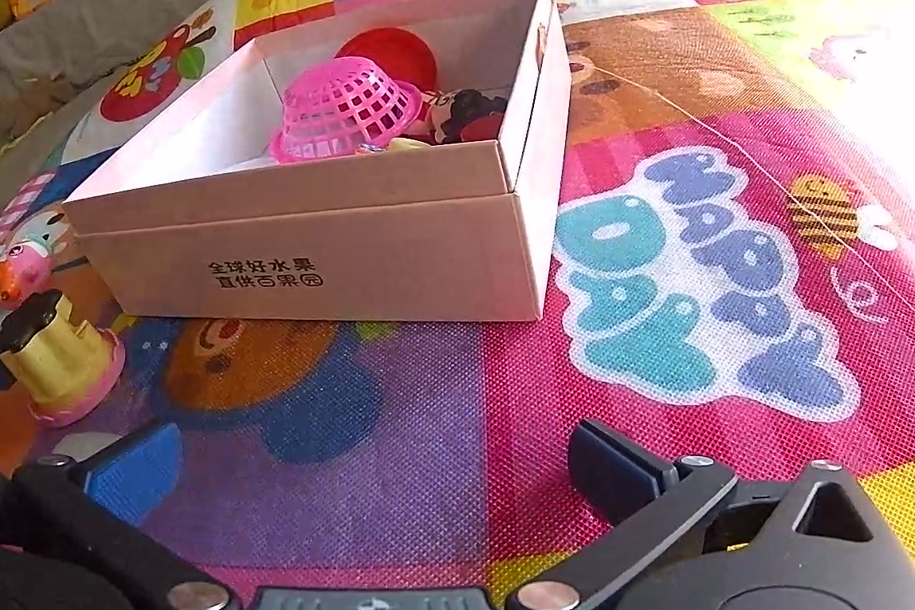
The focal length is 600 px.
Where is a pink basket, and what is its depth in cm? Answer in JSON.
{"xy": [347, 109], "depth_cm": 27.4}
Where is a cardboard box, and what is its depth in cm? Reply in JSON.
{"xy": [319, 253], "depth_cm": 20.4}
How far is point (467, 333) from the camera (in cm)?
20.4
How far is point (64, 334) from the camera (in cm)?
22.0
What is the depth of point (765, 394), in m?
0.143
